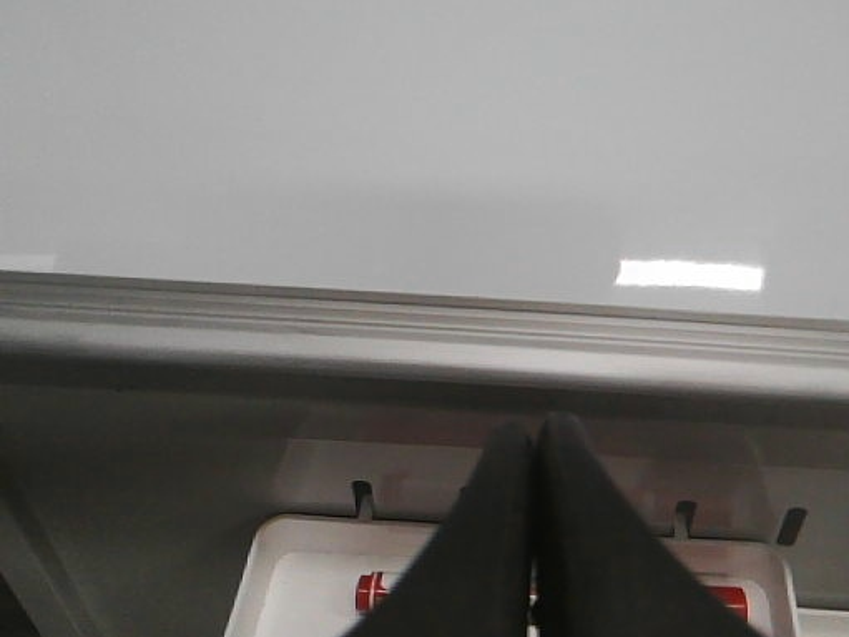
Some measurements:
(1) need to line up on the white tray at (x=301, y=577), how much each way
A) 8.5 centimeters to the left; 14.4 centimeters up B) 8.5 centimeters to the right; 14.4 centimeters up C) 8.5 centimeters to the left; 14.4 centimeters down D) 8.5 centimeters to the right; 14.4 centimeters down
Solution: C
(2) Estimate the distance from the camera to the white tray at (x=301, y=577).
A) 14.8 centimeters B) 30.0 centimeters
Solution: B
